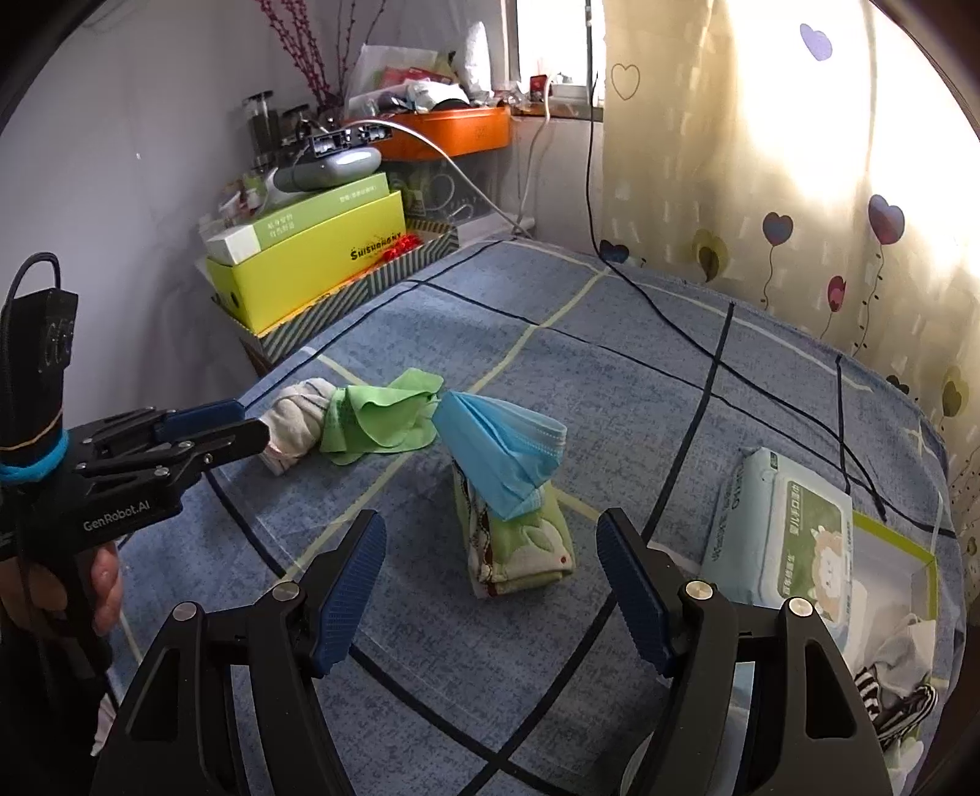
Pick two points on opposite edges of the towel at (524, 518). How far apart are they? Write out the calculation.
Real size: about 5.4 cm
Edges: (463, 531), (561, 512)
Size in the image = sqrt((561 - 463)^2 + (531 - 512)^2) = 100 px
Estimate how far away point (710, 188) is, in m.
0.34
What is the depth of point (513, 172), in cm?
58.4
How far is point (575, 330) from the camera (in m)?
0.36
